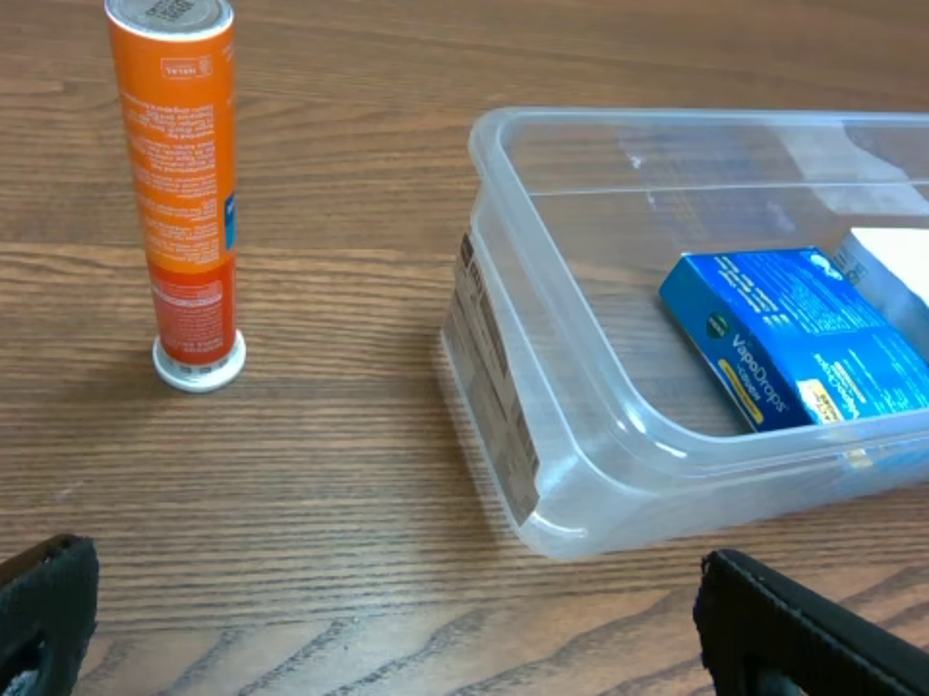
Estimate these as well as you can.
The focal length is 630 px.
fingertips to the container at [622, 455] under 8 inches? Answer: yes
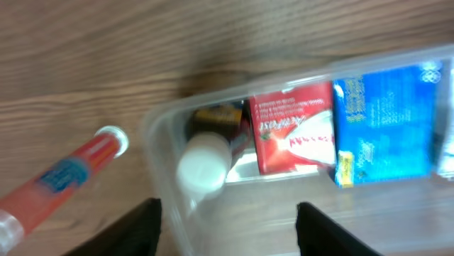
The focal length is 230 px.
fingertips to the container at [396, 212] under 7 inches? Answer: no
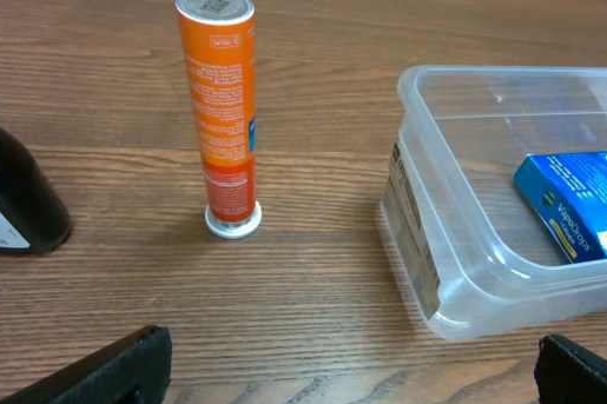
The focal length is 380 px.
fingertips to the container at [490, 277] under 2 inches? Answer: no
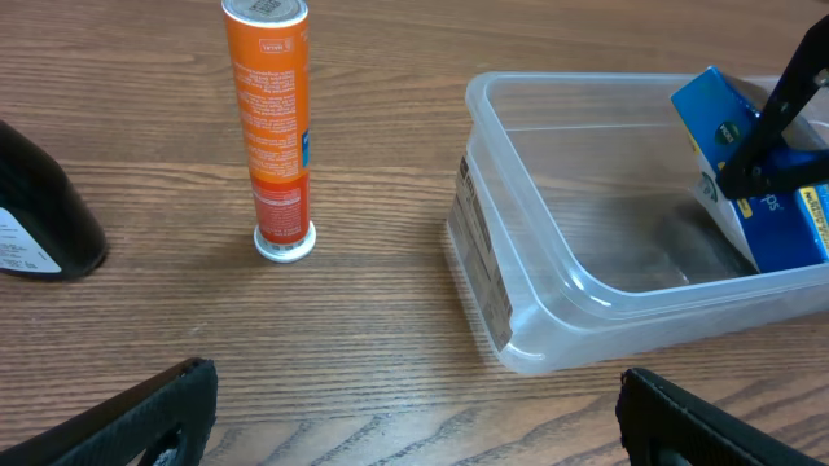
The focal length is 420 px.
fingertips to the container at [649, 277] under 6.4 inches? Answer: no
